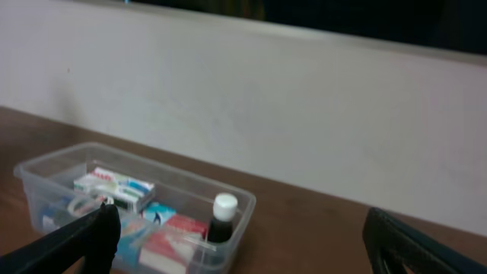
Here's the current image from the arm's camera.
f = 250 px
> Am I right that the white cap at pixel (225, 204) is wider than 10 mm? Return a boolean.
true
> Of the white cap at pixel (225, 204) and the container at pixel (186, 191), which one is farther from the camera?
container
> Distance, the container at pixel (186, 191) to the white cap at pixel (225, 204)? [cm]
11.7
